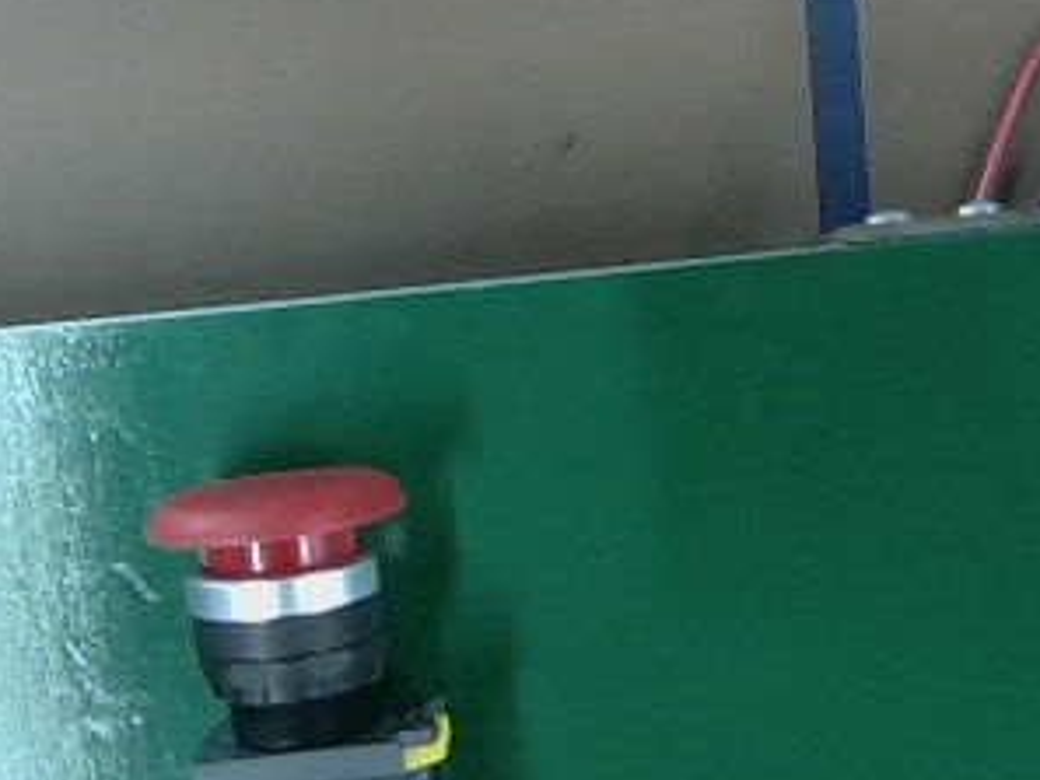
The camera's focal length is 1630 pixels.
The red mushroom-capped push button lies at roughly 10 inches from the camera.
